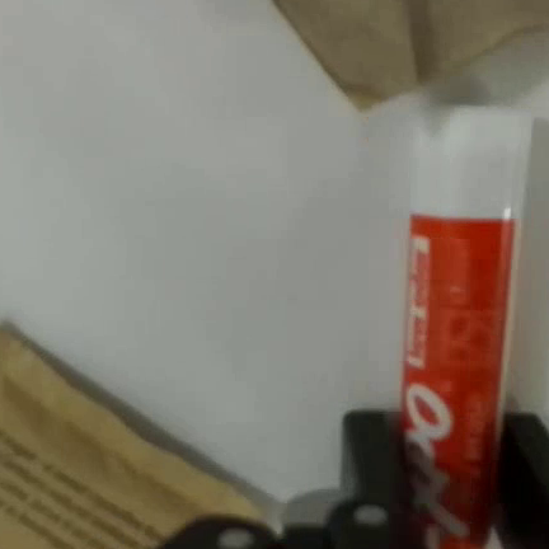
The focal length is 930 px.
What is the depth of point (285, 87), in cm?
15.5
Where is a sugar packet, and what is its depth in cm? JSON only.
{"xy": [26, 486], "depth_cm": 16.6}
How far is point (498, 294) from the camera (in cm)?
15.2
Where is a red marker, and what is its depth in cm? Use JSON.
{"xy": [456, 294], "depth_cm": 15.1}
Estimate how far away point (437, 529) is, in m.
0.163
